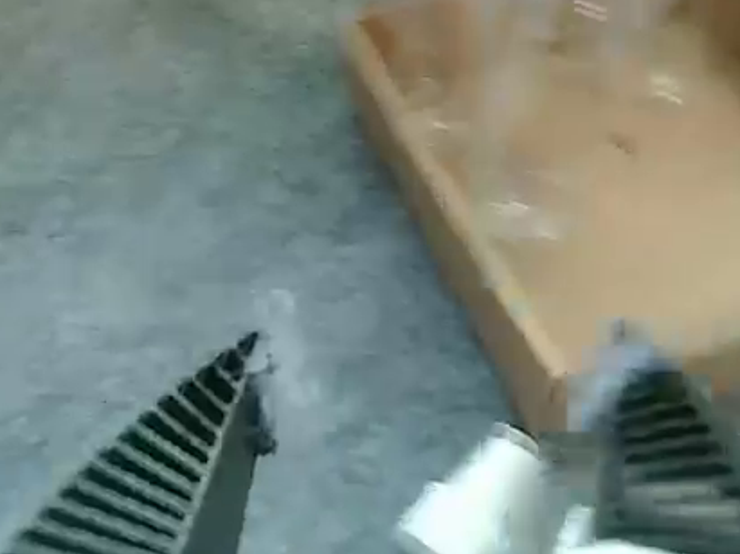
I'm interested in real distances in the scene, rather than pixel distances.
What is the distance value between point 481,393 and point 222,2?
0.691ft

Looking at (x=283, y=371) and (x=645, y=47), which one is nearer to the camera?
(x=283, y=371)

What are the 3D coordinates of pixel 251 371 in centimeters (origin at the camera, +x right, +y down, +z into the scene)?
(-1.8, 1.4, 12.1)

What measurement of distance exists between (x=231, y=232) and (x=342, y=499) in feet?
0.331

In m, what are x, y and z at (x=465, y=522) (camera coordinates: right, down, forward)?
(0.024, 0.061, 0.211)

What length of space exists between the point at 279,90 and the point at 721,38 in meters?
0.171

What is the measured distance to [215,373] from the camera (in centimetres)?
12.0

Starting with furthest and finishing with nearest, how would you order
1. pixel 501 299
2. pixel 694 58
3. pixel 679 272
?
pixel 694 58 → pixel 679 272 → pixel 501 299

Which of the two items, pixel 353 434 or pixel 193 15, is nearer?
pixel 353 434

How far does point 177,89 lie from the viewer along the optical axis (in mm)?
322

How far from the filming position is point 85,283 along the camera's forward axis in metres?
0.272

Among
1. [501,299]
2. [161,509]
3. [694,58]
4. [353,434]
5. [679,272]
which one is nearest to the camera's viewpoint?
[161,509]

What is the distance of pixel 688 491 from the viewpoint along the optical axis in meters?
0.099

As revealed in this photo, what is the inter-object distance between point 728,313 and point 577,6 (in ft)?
0.362

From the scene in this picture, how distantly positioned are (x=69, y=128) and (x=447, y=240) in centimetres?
16.2

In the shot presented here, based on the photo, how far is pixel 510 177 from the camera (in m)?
0.290

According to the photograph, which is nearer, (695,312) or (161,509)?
(161,509)

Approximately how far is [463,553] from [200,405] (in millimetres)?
118

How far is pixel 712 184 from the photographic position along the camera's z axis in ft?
0.939

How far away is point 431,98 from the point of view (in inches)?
12.20

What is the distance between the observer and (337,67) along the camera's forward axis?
32.5cm

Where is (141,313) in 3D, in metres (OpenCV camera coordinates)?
(-0.075, 0.012, 0.265)

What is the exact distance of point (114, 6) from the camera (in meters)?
0.352
